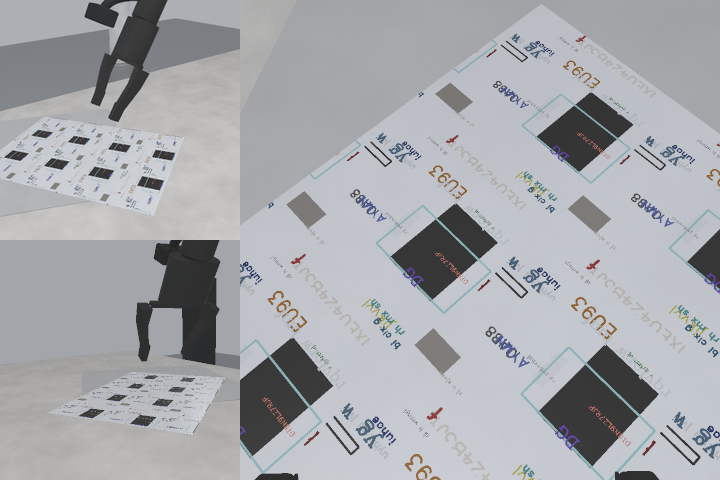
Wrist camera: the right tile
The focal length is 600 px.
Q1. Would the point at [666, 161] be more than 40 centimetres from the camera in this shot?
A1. No

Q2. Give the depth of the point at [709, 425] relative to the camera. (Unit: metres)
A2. 0.20 metres

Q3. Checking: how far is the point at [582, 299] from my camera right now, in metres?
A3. 0.22 metres

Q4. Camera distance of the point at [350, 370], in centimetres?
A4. 21 centimetres

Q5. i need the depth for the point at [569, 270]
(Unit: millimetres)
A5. 223 millimetres

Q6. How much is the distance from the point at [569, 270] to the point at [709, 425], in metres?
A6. 0.07 metres

